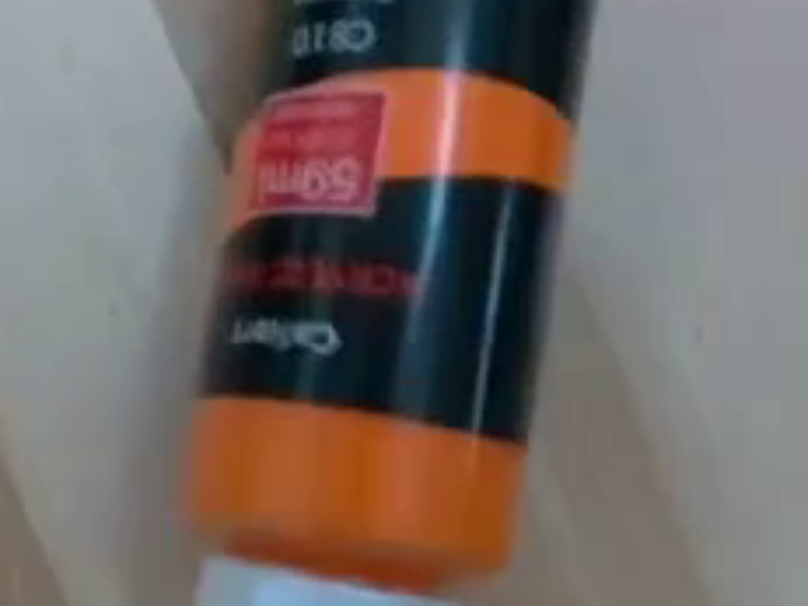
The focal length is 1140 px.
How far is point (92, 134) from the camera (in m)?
0.128
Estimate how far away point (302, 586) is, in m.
0.101
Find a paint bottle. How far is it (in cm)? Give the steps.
Location: (404, 141)
Edge pixels: (216, 293), (538, 341)
Span in the image = √((538 − 216)² + (341 − 293)²) = 326 px
True span ≈ 3.0 cm
Distance from the camera = focal length × true span ÷ span in the image = 1140 × 3.0 ÷ 326 = 10.5 cm
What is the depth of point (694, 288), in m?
0.141
